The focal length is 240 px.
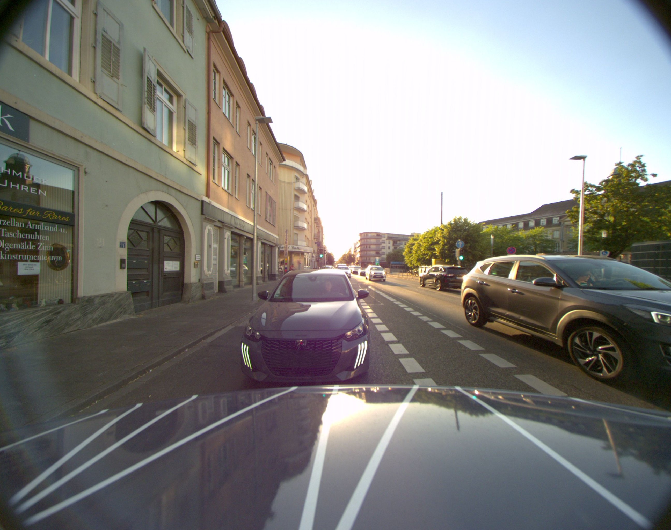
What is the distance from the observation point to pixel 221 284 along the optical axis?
425 inches

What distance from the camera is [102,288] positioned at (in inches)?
207

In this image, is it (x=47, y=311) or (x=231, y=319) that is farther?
(x=231, y=319)

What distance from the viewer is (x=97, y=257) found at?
16.9 ft

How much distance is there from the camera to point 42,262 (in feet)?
15.2

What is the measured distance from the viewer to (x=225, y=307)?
28.4 ft

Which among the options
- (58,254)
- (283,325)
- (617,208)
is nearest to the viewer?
(283,325)

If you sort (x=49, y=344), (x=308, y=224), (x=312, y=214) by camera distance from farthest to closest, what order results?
(x=312, y=214) → (x=308, y=224) → (x=49, y=344)

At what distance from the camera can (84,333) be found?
4.81 meters

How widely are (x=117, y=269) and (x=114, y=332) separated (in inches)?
57.3

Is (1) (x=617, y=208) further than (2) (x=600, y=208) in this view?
No

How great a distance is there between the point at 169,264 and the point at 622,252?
2373 cm

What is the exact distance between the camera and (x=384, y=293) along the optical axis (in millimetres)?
13462

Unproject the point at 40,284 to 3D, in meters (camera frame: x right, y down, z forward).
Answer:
(-5.85, 0.33, 4.64)

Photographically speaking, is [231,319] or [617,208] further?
[617,208]

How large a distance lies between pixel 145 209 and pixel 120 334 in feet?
11.9

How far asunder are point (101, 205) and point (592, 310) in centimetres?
897

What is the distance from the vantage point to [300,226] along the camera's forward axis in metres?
40.2

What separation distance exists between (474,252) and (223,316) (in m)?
25.7

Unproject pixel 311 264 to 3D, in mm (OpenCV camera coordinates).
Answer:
(-5744, -641, 53561)

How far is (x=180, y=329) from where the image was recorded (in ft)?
18.4

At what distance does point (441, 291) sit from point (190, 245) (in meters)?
13.0

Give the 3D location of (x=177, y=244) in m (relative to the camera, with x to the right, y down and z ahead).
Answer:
(-5.56, -0.81, 8.21)
